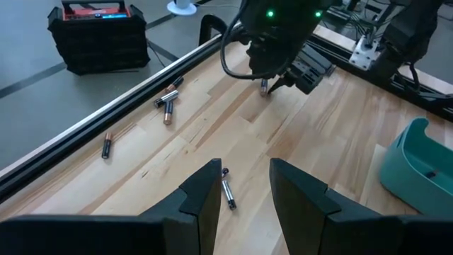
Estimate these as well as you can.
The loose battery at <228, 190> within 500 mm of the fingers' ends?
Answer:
yes
